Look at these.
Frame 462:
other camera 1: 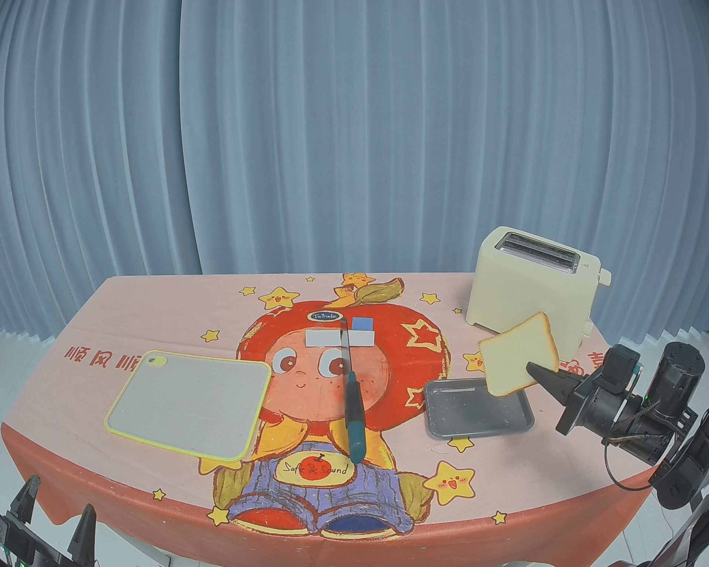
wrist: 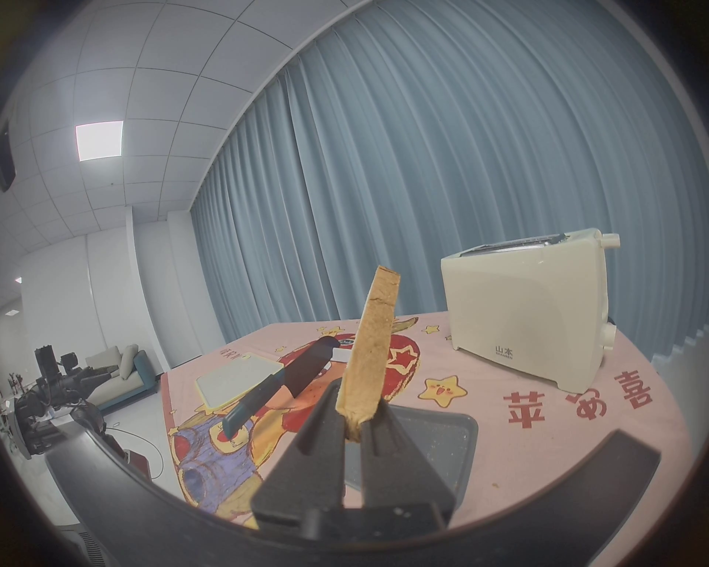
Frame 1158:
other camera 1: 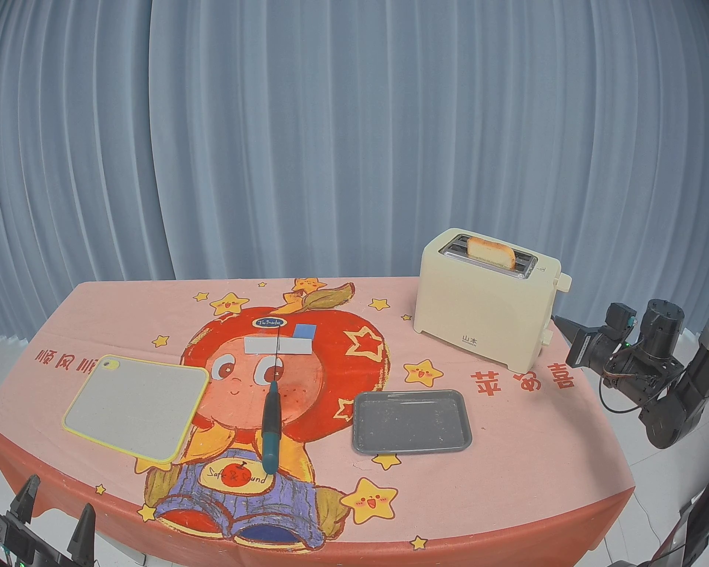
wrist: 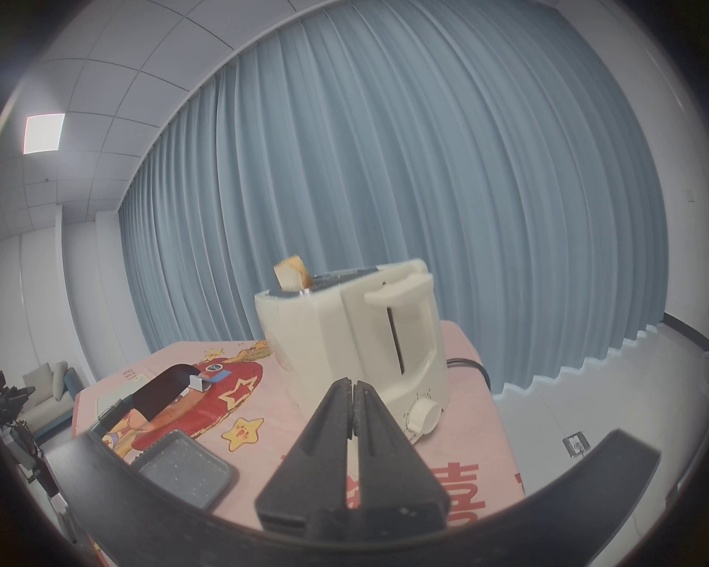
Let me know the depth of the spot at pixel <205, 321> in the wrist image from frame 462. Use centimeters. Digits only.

284.6

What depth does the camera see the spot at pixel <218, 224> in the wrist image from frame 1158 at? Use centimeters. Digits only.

104.5

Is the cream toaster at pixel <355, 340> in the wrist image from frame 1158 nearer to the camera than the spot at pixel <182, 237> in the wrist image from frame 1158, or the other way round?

cream toaster at pixel <355, 340> in the wrist image from frame 1158

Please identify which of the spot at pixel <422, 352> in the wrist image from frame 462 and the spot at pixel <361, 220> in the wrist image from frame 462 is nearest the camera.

spot at pixel <422, 352> in the wrist image from frame 462

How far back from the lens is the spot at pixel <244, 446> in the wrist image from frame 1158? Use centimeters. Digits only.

16.0

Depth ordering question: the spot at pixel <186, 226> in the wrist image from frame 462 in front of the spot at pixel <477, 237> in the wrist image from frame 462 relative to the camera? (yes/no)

no

